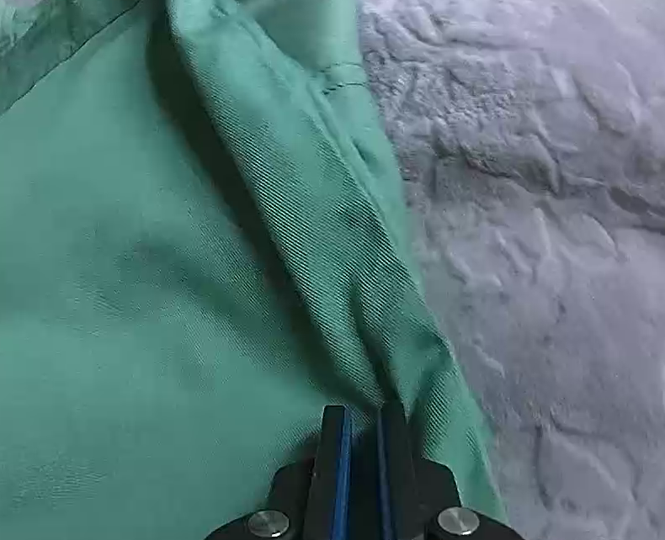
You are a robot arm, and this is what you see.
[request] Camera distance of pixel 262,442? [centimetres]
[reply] 12.8 cm or so.
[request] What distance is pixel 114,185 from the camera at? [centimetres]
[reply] Roughly 15.8 cm from the viewpoint.
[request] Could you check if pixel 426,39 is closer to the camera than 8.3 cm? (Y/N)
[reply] N
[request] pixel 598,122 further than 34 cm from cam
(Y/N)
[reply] N
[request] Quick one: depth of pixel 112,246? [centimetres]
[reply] 15.6 cm or so.
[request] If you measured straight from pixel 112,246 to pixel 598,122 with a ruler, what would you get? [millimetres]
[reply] Close to 154 mm.
